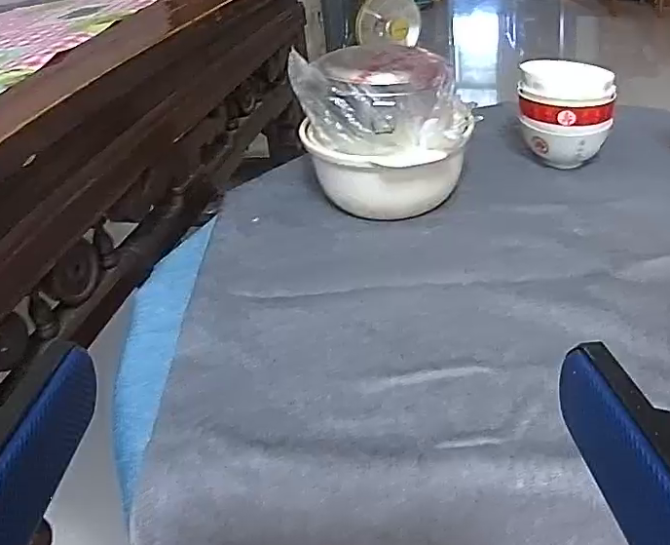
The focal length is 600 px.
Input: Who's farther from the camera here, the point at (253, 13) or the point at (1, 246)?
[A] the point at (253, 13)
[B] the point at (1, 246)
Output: [A]
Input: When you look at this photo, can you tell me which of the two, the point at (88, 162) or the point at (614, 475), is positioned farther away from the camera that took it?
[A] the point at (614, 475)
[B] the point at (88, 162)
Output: [B]
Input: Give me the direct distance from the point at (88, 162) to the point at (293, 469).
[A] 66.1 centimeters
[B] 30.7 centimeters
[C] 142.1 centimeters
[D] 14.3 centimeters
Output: [B]
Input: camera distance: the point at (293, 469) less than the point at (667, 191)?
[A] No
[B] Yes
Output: [B]
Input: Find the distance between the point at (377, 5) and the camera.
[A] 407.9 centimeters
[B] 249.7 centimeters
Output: [B]
